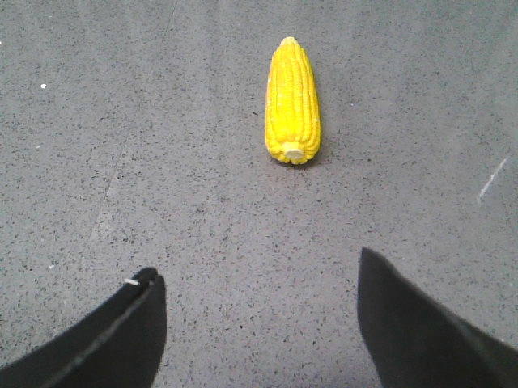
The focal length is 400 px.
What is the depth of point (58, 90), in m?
0.428
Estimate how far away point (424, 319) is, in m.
0.081
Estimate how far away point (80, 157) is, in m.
0.372
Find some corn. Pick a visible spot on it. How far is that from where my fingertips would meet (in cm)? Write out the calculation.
Where the fingertips would meet: at (266, 293), depth ≈ 11.7 cm
Corn: at (292, 131), depth ≈ 34.6 cm
Ahead = object depth − fingertip depth = 34.6 − 11.7 = 22.9 cm
Right of the fingertips ≈ 2.8 cm
Down from the fingertips ≈ -7.8 cm
Straight-line distance = √(ahead² + right² + down²) = √(22.9² + 2.8² + (-7.8)²) = 24.4 cm
